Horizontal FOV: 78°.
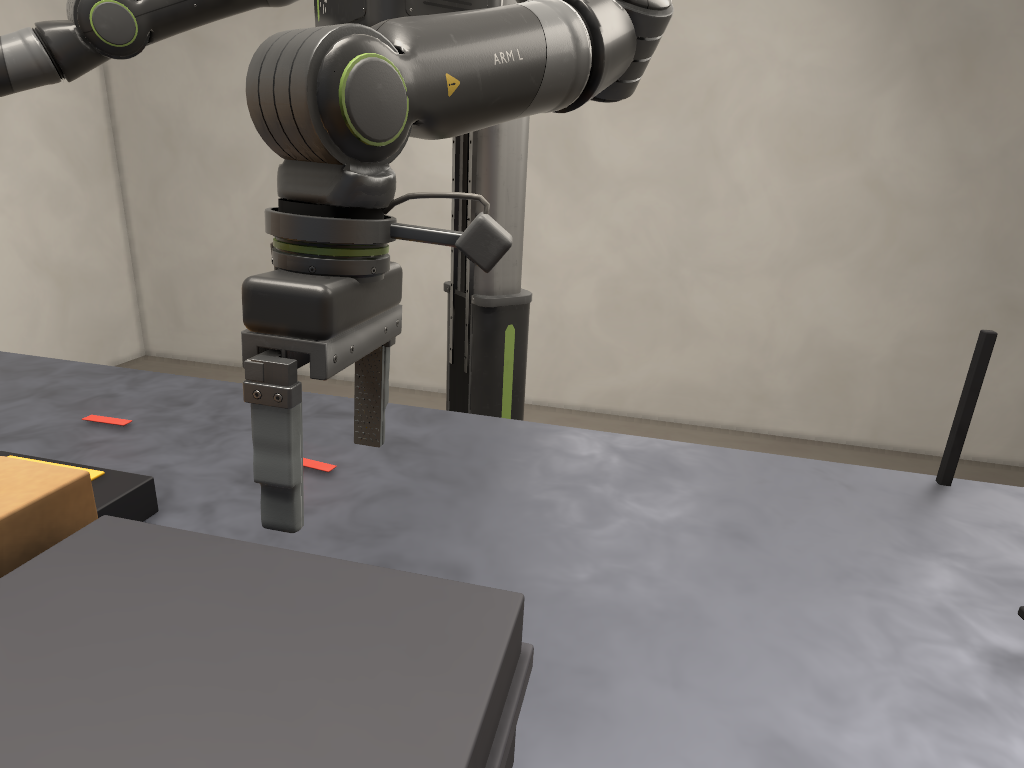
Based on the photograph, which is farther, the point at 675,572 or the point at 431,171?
the point at 431,171

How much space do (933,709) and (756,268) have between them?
258.1 centimetres

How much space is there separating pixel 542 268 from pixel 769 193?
1.013 meters

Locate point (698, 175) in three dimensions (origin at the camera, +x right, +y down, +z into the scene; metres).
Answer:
(0.788, -0.880, 2.681)

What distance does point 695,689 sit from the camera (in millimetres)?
396

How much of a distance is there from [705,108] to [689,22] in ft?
1.077

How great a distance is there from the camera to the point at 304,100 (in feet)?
0.965

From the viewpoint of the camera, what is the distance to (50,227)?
9.729ft

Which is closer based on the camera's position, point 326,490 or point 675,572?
point 675,572

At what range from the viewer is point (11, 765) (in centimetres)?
19.1

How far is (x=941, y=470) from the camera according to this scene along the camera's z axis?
2.238 ft

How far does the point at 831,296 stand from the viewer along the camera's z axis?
271.1 centimetres

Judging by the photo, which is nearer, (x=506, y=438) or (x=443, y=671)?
(x=443, y=671)

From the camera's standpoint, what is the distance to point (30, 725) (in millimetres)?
205

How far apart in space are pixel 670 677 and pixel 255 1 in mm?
1113

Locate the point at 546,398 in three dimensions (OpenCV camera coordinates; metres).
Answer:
(0.171, 0.072, 3.151)

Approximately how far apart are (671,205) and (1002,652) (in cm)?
251.6

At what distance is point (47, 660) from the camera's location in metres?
0.230

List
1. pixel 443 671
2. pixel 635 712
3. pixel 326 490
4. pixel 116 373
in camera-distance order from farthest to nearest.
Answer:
1. pixel 116 373
2. pixel 326 490
3. pixel 635 712
4. pixel 443 671

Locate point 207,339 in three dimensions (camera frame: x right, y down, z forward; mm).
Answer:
(-1675, -245, 3494)

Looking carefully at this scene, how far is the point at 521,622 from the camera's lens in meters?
0.279

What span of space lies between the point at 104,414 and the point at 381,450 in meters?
0.346

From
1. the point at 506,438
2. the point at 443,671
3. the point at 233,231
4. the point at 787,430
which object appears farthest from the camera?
the point at 233,231
